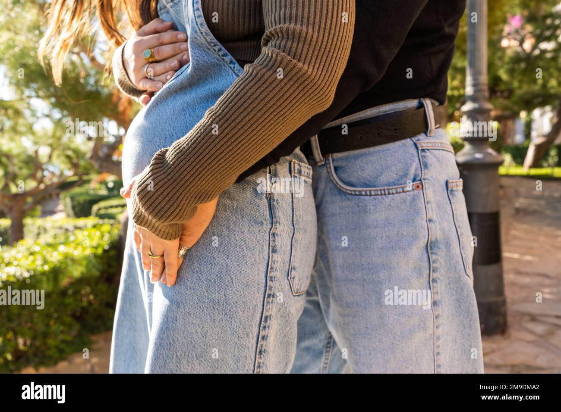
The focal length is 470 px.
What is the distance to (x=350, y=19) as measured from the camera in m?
0.89

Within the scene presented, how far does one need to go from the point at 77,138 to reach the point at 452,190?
739cm

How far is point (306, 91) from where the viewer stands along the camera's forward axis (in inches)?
33.6

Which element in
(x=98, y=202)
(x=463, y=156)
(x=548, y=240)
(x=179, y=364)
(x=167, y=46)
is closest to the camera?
(x=179, y=364)

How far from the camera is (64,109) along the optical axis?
5098 millimetres

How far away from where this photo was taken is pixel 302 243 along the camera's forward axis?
3.36 feet

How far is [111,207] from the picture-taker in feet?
45.3

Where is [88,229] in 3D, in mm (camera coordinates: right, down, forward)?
(-2383, 286, 5867)

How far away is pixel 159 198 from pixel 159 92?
0.95ft

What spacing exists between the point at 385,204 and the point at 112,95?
4614 millimetres

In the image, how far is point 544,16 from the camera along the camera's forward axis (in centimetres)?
1345

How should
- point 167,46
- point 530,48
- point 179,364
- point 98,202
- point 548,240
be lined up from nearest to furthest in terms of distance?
point 179,364 → point 167,46 → point 548,240 → point 530,48 → point 98,202

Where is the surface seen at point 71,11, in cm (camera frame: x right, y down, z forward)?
(-56, -52, 126)

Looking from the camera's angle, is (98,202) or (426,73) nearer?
(426,73)

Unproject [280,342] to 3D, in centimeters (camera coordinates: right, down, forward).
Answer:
(0, 29, 101)

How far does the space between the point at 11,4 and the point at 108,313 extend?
10.8 feet

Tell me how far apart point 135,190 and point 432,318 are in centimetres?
68

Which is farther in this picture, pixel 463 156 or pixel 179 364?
pixel 463 156

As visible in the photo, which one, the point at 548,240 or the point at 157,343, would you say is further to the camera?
the point at 548,240

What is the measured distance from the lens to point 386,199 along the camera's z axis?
3.41 feet

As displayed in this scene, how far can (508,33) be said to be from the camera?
1477cm

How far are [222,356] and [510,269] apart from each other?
579 centimetres

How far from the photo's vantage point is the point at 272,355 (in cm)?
99
